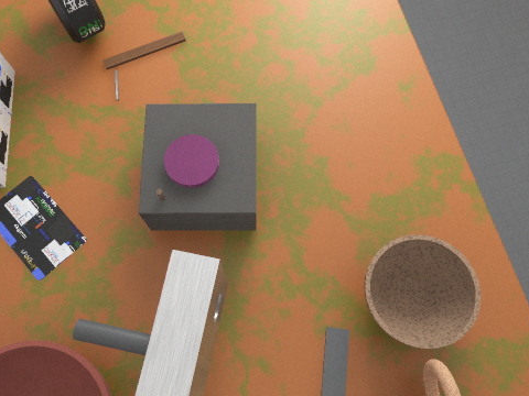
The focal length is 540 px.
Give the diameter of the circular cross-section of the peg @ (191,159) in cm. approx. 4.4 centimetres
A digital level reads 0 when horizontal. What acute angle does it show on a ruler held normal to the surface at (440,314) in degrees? approx. 42 degrees
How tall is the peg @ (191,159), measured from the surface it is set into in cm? approx. 0.8 centimetres
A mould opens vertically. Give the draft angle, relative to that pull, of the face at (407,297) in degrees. approx. 90 degrees
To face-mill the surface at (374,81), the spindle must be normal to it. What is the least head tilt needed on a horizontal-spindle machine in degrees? approx. 90 degrees
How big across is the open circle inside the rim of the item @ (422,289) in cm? approx. 7.9 centimetres
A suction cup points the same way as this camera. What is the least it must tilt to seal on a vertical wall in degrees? approx. 72 degrees
